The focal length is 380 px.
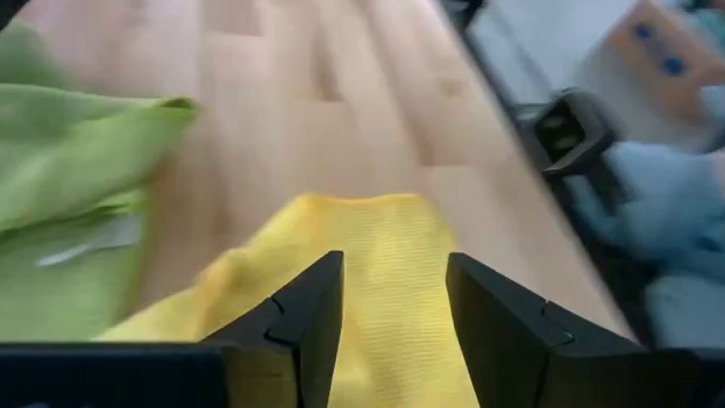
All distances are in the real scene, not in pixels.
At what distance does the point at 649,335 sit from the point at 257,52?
0.291 metres

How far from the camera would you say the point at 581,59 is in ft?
7.188

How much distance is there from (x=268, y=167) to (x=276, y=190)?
14 millimetres

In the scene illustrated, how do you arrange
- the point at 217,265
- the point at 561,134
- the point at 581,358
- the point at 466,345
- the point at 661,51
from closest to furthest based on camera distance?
the point at 581,358 < the point at 466,345 < the point at 217,265 < the point at 561,134 < the point at 661,51

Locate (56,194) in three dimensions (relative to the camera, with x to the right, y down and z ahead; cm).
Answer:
(-11.6, -0.4, 14.3)

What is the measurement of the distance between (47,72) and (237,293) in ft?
0.484

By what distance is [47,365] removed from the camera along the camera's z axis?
0.034 metres

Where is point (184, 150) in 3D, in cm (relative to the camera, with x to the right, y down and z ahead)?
(-8.6, -2.6, 18.3)

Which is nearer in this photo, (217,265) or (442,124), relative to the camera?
(217,265)

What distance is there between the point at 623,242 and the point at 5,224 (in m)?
0.325

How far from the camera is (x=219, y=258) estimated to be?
157mm

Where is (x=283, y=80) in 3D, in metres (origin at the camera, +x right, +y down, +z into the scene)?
(-0.049, -0.076, 0.233)

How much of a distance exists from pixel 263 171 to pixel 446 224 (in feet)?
0.334

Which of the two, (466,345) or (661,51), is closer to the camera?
(466,345)

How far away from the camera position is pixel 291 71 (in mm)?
240

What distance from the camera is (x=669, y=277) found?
0.811 ft

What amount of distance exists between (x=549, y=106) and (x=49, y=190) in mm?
269

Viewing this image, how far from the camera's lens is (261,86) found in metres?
0.224

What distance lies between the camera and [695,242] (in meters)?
0.260

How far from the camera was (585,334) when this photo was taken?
6.2cm

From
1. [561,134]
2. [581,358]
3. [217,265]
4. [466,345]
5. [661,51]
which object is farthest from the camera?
[661,51]

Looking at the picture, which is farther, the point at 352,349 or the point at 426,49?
the point at 426,49

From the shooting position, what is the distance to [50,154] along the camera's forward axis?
152 mm
